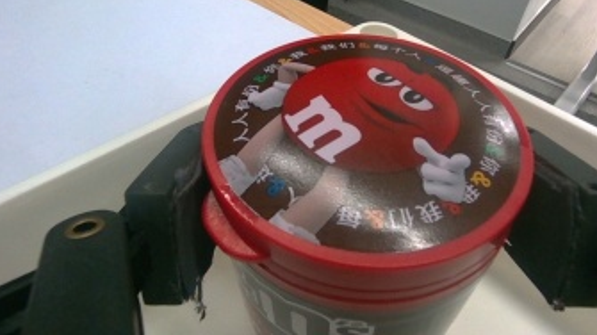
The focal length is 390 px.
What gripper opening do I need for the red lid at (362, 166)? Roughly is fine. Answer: roughly 0.05 metres
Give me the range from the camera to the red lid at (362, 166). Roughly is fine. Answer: roughly 0.06 metres
